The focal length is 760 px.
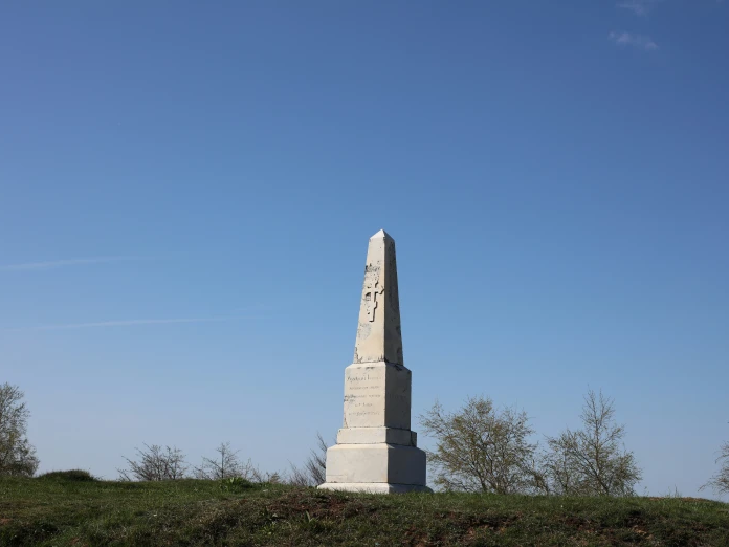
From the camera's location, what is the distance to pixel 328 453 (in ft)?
49.9

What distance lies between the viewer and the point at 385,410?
15118mm

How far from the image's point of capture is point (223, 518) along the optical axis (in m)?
11.4

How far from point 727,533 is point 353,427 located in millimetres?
7185

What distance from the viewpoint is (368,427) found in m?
15.3

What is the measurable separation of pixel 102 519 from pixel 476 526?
610 cm

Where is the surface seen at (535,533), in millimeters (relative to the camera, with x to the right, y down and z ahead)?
(2368, 3600, 10388)

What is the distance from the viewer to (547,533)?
10.4 metres

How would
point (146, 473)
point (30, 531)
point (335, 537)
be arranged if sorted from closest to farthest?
point (335, 537) → point (30, 531) → point (146, 473)

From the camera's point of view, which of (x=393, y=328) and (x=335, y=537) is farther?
(x=393, y=328)

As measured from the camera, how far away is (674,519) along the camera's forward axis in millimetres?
11129

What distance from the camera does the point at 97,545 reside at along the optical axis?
11282 mm

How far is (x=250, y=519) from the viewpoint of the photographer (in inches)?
443

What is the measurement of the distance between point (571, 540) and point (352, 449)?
5743 mm

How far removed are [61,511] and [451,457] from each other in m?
19.8

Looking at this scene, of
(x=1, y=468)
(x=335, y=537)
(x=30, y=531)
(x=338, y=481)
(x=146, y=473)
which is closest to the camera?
(x=335, y=537)

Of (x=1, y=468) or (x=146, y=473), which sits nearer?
(x=146, y=473)

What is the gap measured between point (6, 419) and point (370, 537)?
36.7 m

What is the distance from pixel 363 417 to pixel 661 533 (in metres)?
6.41

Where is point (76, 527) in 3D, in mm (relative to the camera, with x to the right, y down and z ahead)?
(-4700, 4158, 12455)

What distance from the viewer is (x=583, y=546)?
392 inches

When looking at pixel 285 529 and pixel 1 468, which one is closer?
pixel 285 529

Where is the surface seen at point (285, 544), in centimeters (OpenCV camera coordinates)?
(-108, 371, 1037)
